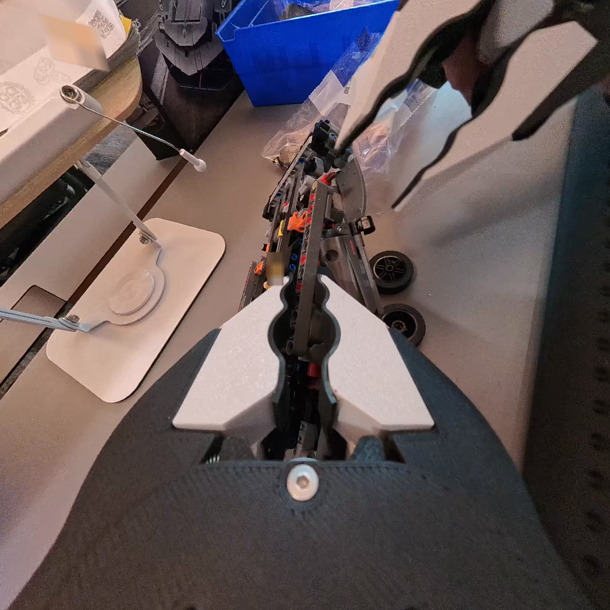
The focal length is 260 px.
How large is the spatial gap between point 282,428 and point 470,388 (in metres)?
0.162

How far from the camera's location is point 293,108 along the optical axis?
423mm

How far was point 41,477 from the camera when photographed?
0.252 meters

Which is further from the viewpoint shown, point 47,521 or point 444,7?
point 47,521

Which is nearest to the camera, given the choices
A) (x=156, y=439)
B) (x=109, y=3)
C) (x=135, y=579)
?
(x=135, y=579)

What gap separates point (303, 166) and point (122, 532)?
21.3 centimetres

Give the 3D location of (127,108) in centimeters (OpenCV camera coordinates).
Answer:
(-14.2, -15.7, 20.5)

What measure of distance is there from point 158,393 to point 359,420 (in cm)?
5.5

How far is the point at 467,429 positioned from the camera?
62 mm

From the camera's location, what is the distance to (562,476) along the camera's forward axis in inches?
6.11

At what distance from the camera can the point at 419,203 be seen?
0.285 metres

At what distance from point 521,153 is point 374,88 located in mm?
254

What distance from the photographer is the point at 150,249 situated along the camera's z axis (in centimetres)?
34.9

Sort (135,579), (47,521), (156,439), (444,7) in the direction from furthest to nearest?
(47,521) > (444,7) > (156,439) > (135,579)

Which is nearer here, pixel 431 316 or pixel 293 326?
pixel 293 326

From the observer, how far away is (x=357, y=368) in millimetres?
79

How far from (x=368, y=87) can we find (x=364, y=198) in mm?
57

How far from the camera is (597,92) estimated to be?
270 mm

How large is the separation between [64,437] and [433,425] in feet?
1.188

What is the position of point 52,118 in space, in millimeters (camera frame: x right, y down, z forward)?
(-165, -122, 167)

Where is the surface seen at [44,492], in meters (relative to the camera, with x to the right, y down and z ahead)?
(-0.249, 0.179, 0.245)

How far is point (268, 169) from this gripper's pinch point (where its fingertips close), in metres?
0.290

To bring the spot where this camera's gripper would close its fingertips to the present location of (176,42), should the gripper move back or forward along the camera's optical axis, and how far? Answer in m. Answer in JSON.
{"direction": "forward", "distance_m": 0.213}

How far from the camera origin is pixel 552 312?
0.202m

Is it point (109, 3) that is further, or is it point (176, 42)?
point (176, 42)

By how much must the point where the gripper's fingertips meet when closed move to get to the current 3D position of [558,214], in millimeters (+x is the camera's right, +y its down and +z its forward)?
(240, -70, 91)

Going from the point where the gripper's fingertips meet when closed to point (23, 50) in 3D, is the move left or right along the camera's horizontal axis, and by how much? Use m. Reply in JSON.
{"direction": "left", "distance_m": 0.184}
